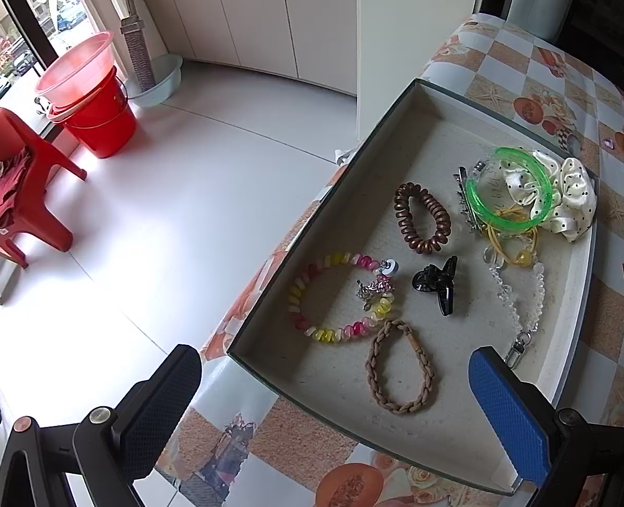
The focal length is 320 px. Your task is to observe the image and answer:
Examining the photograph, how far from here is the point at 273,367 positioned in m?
0.211

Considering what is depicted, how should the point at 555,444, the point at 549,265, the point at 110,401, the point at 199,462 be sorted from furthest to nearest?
the point at 110,401, the point at 549,265, the point at 199,462, the point at 555,444

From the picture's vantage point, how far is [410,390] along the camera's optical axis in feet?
0.643

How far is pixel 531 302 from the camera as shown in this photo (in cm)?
20.8

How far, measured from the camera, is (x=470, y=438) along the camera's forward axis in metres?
0.178

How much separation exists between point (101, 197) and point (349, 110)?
1.015m

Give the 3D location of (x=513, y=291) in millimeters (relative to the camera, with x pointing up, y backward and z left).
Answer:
(-30, -213, -156)

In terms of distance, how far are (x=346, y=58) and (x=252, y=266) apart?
0.700m

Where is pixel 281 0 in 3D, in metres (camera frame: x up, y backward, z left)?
(0.781, -0.764, 0.110)

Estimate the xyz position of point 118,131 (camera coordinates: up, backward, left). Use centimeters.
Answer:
(50.8, -110.2, 82.0)

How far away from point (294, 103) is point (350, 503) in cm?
119.0

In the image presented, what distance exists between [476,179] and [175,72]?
4.731 ft

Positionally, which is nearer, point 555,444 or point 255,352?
point 555,444

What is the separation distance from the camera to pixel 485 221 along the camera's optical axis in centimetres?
22.1

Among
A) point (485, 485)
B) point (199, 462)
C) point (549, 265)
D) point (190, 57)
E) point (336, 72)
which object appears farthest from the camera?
point (190, 57)

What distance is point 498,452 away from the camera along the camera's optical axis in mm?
170

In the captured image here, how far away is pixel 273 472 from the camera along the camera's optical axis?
18.6 cm

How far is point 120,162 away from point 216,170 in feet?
1.626

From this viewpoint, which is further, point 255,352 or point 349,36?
point 349,36

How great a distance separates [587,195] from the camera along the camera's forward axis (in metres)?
0.189

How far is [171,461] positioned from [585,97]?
0.663m

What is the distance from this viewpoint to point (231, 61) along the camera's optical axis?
1155mm

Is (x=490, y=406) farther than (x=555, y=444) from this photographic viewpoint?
Yes
